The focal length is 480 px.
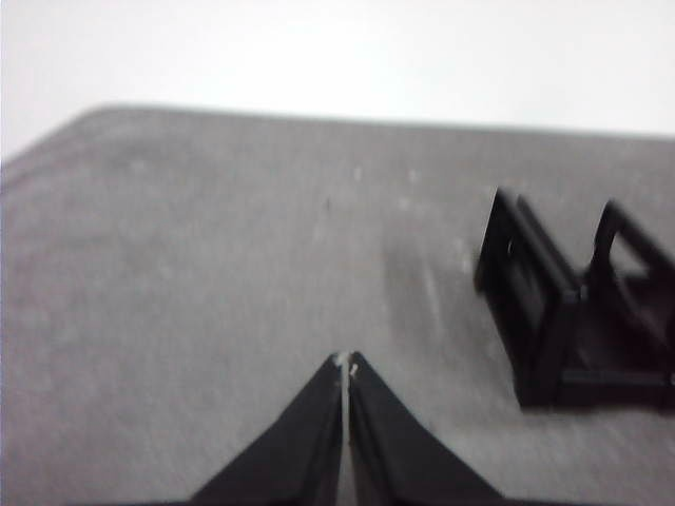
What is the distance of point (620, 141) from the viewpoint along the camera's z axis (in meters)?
0.669

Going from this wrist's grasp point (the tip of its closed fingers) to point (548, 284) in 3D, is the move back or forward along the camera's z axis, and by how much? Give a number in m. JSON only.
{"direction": "forward", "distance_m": 0.118}

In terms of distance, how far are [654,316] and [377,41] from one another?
498mm

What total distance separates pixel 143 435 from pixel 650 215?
0.488 meters

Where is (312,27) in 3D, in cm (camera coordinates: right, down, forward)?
(-4.3, -29.9, 63.6)

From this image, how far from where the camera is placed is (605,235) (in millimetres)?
328

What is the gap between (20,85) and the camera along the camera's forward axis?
0.690 metres

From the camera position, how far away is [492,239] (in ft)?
1.095

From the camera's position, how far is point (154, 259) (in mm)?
370

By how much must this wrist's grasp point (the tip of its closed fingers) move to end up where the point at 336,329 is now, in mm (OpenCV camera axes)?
(-7, 20, 191)

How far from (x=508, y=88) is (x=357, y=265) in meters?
0.434

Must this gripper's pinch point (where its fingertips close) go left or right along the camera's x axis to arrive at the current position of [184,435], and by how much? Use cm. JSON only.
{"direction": "left", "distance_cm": 8.2}

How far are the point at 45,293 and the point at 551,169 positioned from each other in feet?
1.731

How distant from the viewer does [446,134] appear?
66.5cm

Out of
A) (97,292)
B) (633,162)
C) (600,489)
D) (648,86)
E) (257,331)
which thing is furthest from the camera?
(648,86)

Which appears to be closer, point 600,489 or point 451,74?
point 600,489

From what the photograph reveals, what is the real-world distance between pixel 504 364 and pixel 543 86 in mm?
508

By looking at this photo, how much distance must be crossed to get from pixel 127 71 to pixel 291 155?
0.297 meters

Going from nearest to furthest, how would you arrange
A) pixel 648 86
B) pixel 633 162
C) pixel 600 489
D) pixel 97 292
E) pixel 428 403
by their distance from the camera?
pixel 600 489, pixel 428 403, pixel 97 292, pixel 633 162, pixel 648 86

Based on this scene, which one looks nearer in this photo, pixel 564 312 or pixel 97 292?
pixel 564 312

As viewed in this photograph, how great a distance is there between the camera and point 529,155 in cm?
60.8

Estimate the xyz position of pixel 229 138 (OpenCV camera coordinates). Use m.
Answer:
(-0.147, -0.146, 0.609)

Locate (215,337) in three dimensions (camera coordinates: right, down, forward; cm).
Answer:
(-8.2, 5.3, 30.1)

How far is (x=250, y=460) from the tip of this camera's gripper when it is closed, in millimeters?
49

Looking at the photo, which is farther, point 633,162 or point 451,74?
point 451,74

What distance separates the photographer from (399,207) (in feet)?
1.546

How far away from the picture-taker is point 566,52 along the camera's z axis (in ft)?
2.101
